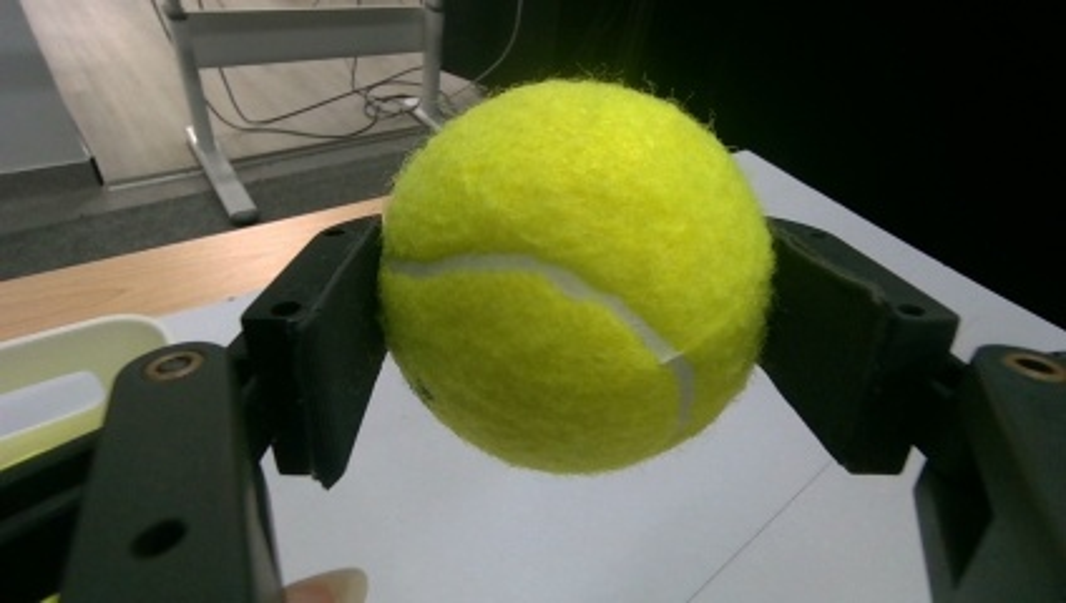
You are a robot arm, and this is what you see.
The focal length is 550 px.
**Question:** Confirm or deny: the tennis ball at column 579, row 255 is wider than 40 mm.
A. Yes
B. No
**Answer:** A

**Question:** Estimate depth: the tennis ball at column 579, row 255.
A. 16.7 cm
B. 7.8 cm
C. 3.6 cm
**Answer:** B

